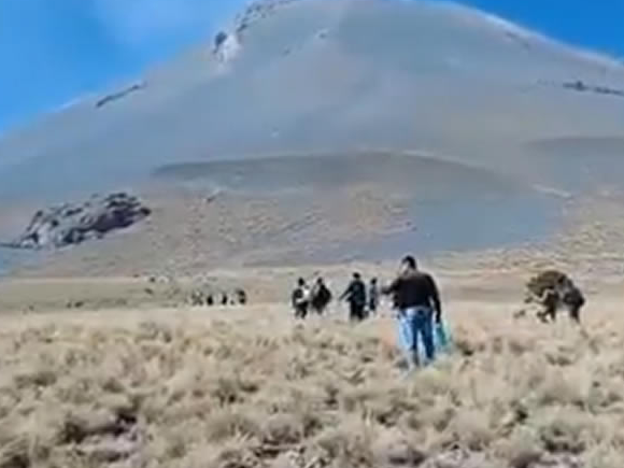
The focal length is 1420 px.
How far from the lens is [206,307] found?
164ft

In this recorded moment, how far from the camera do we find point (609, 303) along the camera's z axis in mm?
51489

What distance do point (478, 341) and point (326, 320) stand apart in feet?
32.2

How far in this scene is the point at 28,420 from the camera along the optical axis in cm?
966

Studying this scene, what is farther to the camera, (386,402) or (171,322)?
(171,322)

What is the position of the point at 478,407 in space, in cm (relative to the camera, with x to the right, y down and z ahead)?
(134, 140, 1142)

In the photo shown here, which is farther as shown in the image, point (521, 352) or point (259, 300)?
point (259, 300)

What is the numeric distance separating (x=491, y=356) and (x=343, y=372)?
11.6 ft

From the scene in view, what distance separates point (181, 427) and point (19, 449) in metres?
1.31

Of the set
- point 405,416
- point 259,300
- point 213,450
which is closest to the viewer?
point 213,450

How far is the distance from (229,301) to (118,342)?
42471 mm

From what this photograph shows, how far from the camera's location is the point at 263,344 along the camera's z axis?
18.2m

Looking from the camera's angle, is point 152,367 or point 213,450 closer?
point 213,450

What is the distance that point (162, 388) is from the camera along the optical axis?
1199 centimetres

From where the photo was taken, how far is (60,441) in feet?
31.4

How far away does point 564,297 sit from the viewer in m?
33.5

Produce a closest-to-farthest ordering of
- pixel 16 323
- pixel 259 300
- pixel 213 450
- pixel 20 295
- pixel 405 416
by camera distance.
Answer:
pixel 213 450
pixel 405 416
pixel 16 323
pixel 259 300
pixel 20 295

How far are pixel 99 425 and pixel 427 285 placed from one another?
21.9 feet

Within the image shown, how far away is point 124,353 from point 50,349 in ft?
2.68

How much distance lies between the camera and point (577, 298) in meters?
32.9

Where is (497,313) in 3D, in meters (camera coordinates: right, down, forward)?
(5.01, 2.15, 38.19)

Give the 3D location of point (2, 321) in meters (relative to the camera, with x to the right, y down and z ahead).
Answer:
(-6.33, 1.78, 29.29)

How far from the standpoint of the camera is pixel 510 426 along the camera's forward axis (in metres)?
10.8
